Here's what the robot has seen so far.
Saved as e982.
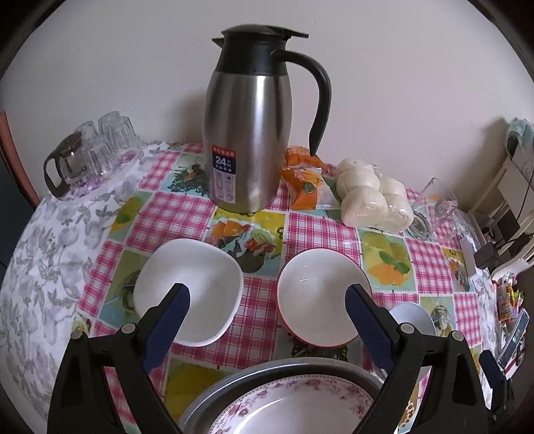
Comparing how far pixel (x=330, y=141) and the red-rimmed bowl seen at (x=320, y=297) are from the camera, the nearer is the red-rimmed bowl seen at (x=320, y=297).
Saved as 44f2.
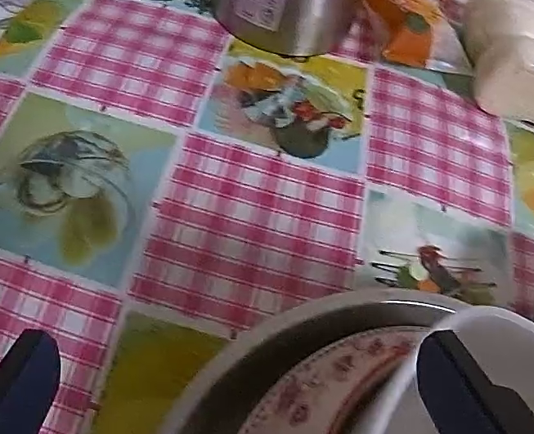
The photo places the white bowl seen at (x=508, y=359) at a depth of 163mm.
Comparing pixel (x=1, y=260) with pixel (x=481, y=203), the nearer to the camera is pixel (x=1, y=260).
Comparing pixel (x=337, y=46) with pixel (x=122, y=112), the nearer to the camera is pixel (x=122, y=112).
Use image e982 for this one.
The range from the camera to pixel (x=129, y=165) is 363mm.
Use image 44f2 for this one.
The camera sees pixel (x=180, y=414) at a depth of 185mm.
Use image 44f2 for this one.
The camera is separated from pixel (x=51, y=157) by 299mm.
